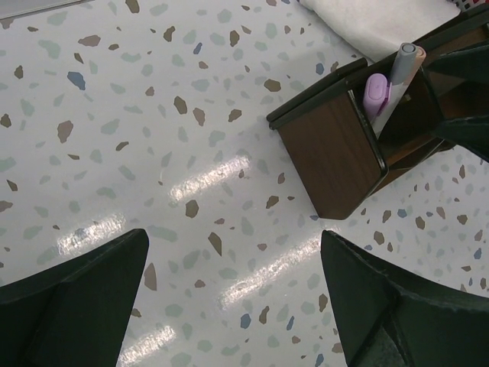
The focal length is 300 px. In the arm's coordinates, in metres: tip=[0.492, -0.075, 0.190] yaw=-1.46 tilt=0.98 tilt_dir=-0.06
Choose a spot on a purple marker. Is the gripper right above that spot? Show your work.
Purple marker: at (376, 95)
Where the gripper would land: (197, 227)
Offset right in the image ≈ 0.108 m
Offset up in the image ≈ 0.096 m
Image right, in the arm's axes = (cos(yaw), sin(yaw)) = (cos(-1.46), sin(-1.46)) = (0.111, -0.994)
Image up, in the arm's axes = (-sin(yaw), cos(yaw)) = (0.994, 0.111)
Move = offset right * image right + offset up * image up = 0.108 * (0.111, -0.994) + 0.096 * (0.994, 0.111) = (0.107, -0.097) m
Target = tip + move = (0.492, -0.075) + (0.107, -0.097) = (0.599, -0.172) m
Distance to move = sqrt(0.107^2 + (-0.097)^2) = 0.144 m
Lined up (within 0.02 m)? 0.144 >= 0.02, so no
